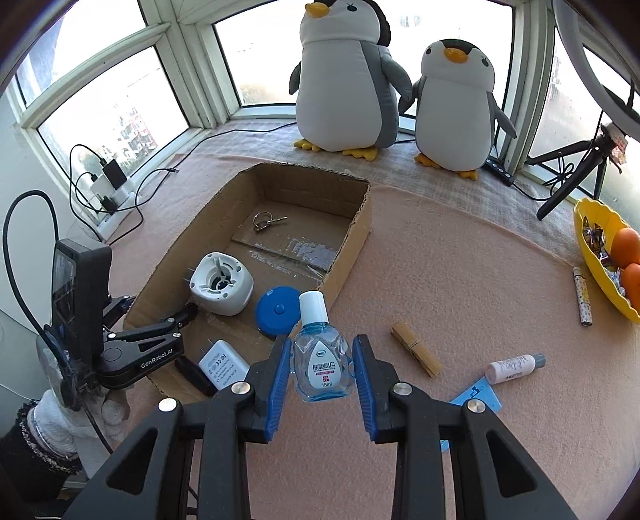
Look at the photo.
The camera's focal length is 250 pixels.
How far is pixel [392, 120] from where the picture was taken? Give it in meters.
Roughly 0.315 m
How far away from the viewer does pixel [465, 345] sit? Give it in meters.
Roughly 0.198 m
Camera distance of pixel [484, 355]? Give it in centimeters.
Roughly 18.9 cm
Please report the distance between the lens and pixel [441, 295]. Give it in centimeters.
Roughly 22.7 cm
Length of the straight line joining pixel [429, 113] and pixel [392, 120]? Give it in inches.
Roughly 2.5 in
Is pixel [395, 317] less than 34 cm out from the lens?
Yep
